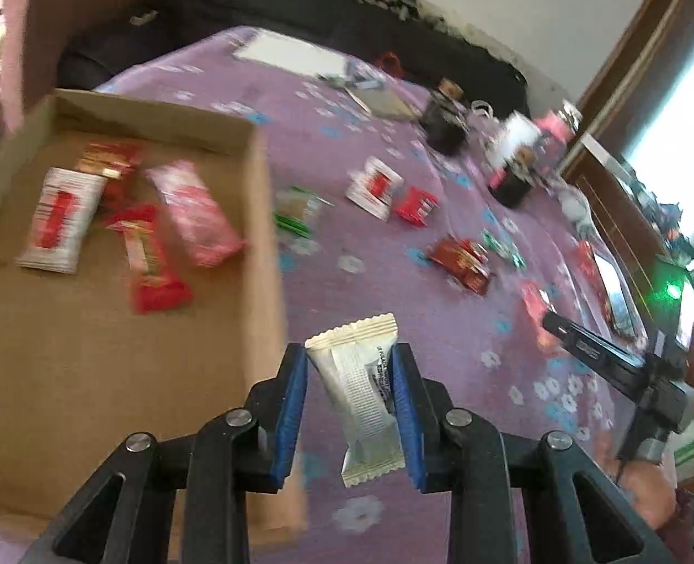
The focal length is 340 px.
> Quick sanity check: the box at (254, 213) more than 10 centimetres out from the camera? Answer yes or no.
Yes.
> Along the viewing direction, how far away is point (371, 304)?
24.6 centimetres.
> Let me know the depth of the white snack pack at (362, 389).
11.8 centimetres.
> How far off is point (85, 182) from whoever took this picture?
16.6 centimetres.
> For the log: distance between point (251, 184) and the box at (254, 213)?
3.8 centimetres.
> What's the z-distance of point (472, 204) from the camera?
40.1 centimetres.
